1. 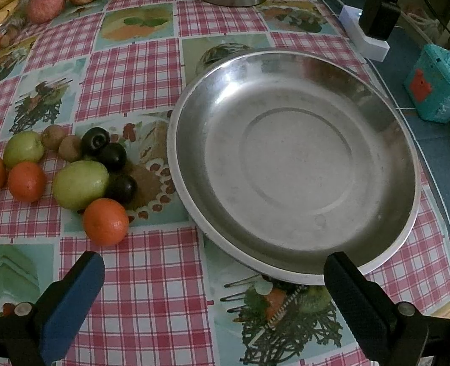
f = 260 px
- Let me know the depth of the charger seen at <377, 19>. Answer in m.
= 0.256
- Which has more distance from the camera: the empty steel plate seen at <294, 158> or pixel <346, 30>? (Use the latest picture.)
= pixel <346, 30>
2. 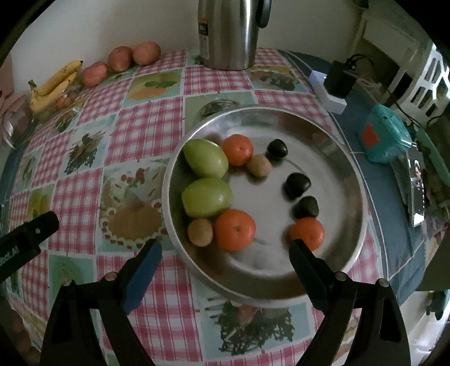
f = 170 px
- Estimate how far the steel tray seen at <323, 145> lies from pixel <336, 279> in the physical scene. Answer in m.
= 0.188
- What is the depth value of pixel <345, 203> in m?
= 0.176
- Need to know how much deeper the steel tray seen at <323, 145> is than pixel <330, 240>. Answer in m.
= 0.031
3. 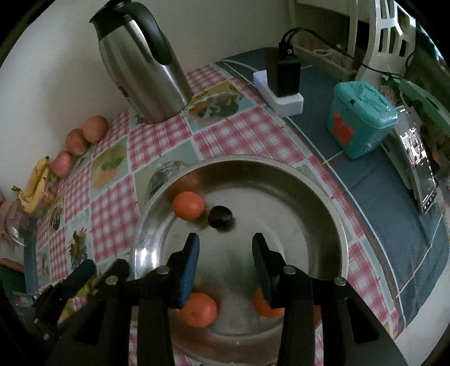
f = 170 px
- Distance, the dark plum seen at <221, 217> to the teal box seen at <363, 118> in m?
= 0.191
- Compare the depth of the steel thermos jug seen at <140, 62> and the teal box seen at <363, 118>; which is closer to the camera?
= teal box
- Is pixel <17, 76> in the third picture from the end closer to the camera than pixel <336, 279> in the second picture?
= No.
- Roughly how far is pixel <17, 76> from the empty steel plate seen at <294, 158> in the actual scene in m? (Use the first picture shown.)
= 0.397
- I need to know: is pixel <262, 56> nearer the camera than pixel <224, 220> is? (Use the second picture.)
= No.
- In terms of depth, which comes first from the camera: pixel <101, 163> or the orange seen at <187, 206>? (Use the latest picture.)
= orange seen at <187, 206>
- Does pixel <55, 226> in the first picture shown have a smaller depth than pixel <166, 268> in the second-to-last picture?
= No.
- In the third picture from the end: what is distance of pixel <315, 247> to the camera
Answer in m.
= 0.196
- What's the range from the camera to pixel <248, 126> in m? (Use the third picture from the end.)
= 0.242
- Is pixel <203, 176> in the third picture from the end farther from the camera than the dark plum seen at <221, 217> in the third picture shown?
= Yes.
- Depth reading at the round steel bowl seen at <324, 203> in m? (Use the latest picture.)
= 0.147
